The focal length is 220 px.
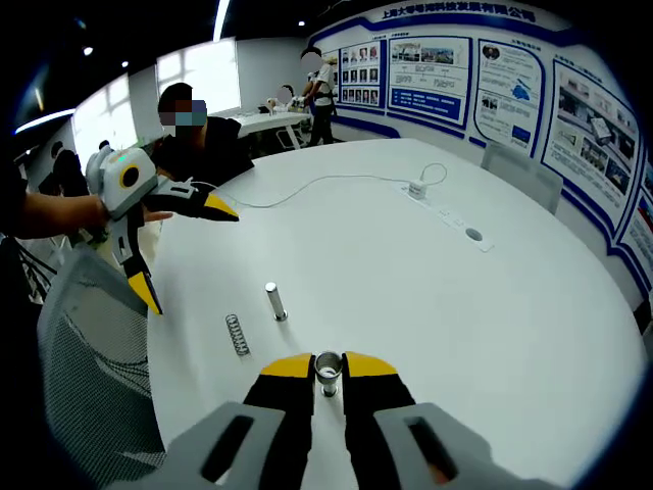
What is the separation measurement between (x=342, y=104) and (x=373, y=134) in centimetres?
95.7

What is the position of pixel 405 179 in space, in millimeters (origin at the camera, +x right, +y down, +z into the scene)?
(212, -207, 555)

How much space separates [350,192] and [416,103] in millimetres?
2357

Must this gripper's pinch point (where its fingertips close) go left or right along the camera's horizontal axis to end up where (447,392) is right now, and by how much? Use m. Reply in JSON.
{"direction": "right", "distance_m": 0.121}

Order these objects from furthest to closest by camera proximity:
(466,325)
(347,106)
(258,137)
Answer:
(347,106), (258,137), (466,325)

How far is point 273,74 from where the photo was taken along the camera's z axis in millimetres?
3179

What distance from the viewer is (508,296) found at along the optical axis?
254 mm

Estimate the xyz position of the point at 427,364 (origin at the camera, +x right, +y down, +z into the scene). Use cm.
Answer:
(10.7, 12.3, 19.8)

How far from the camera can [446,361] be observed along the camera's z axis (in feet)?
0.646

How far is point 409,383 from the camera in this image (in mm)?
184

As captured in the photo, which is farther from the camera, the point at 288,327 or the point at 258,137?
the point at 258,137

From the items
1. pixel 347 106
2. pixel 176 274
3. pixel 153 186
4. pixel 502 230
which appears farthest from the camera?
pixel 347 106

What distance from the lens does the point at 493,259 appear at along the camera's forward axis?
0.315m

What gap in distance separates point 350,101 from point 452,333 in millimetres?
3733

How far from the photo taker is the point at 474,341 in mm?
210

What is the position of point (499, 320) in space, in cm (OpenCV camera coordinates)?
(24.1, 9.5, 22.6)

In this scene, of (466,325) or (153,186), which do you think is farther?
(466,325)

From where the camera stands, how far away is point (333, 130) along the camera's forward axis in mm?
3749

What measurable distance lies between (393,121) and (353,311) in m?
2.925

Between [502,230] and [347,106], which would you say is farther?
[347,106]

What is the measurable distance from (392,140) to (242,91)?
4.036 m

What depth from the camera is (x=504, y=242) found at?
353 millimetres

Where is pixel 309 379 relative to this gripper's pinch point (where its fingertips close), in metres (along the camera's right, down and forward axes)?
(-0.012, -0.010, -0.048)

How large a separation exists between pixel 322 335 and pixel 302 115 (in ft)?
7.376

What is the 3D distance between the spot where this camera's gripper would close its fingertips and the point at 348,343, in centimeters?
10.7

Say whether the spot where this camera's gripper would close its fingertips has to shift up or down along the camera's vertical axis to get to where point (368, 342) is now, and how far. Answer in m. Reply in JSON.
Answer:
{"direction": "down", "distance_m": 0.038}

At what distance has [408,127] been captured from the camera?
87.93 inches
